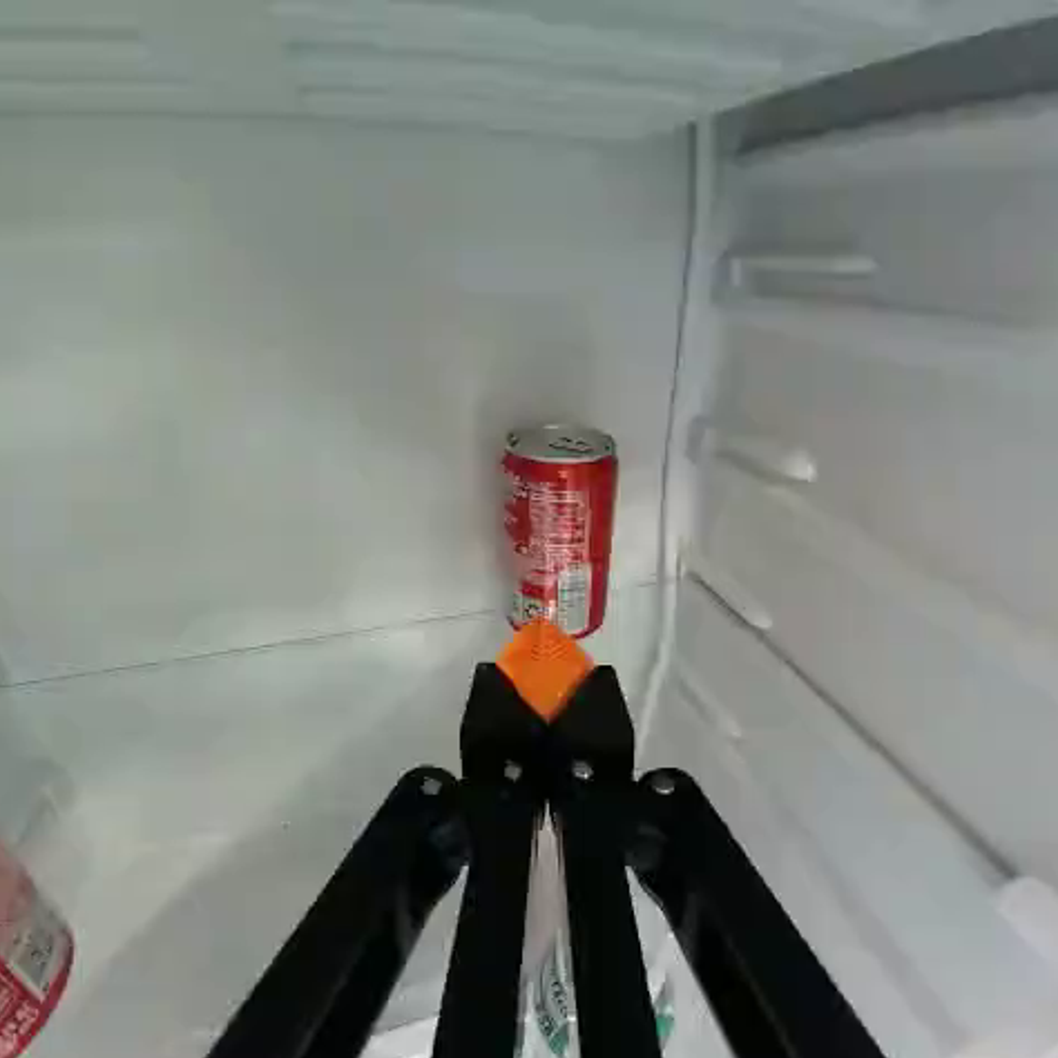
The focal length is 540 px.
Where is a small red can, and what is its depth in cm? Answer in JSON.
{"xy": [559, 523], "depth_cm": 25.0}
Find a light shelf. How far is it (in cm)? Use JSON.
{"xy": [320, 701], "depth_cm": 32.1}
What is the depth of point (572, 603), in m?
0.27
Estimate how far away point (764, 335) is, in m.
0.26
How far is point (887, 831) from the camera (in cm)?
22.4
